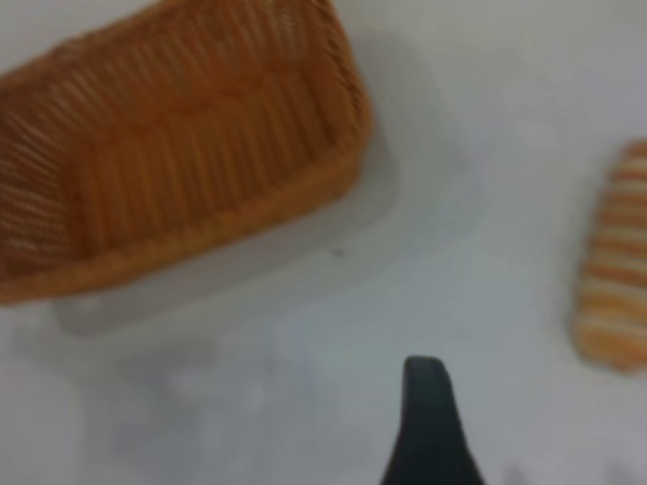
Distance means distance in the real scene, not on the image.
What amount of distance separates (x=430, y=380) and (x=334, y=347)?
315 millimetres

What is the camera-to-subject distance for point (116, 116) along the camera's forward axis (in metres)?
0.503

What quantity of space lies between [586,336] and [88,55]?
0.382 m

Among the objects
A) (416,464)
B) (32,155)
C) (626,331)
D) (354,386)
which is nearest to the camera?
(416,464)

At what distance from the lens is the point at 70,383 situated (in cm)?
47.2

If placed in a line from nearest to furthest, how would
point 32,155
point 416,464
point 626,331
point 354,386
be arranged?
point 416,464, point 626,331, point 354,386, point 32,155

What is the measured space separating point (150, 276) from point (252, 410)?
14.0cm

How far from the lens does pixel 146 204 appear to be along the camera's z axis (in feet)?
1.645

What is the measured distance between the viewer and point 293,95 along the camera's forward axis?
48.9cm

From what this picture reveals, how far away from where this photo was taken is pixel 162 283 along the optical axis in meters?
0.483

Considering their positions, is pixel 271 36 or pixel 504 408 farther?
pixel 271 36

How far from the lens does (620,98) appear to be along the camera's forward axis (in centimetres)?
43.5

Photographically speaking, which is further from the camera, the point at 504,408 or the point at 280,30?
the point at 280,30

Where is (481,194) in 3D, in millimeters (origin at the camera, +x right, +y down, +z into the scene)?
(116, -38, 436)

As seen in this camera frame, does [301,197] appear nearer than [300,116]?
Yes

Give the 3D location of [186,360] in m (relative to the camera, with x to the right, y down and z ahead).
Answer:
(-0.097, 0.083, 0.453)

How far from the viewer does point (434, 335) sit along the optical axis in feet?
1.338

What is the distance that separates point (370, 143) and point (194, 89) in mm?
149

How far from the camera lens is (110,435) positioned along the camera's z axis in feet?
1.465

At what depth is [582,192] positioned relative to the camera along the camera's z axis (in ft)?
1.363

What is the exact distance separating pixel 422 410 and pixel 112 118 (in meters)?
0.461

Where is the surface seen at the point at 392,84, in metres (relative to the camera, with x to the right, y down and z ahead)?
(0.060, -0.131, 0.493)

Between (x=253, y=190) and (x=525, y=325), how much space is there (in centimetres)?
22.2
